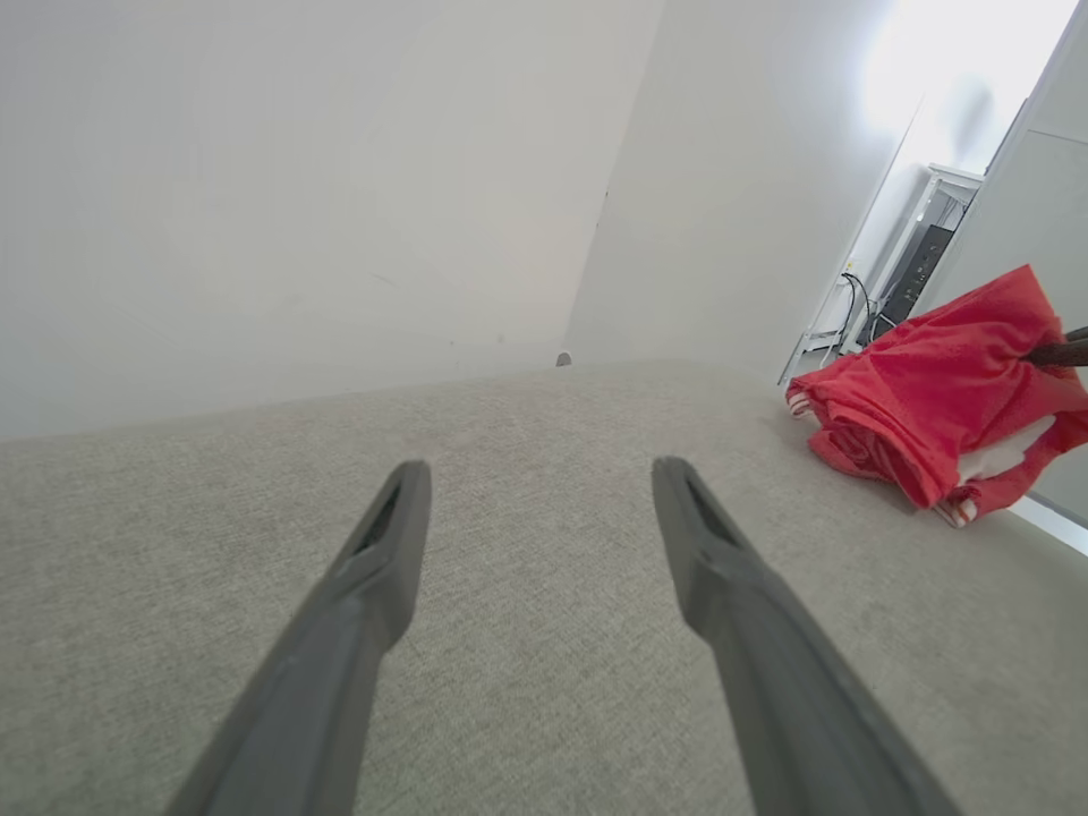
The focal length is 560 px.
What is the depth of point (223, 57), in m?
0.33
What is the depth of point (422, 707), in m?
0.15
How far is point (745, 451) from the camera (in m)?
0.34
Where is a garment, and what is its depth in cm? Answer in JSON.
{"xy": [938, 392], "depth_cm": 37.6}
